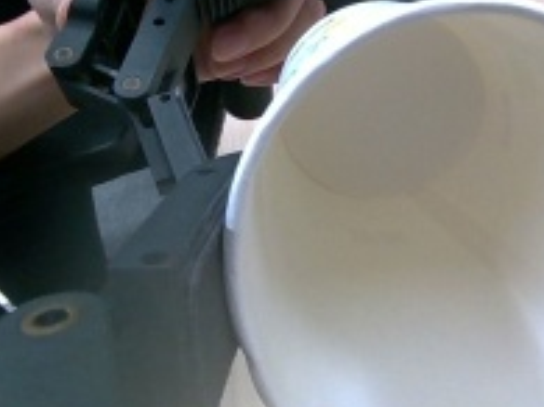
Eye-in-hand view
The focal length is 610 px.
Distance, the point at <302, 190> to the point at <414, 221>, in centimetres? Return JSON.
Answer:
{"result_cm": 2.9}
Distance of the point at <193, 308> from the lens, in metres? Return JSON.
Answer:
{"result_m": 0.074}
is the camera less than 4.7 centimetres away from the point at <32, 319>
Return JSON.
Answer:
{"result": false}
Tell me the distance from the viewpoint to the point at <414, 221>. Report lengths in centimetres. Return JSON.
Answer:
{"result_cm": 15.2}
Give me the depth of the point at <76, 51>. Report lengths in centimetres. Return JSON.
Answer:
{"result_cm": 17.8}
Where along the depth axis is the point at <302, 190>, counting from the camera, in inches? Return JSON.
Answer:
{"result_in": 5.9}
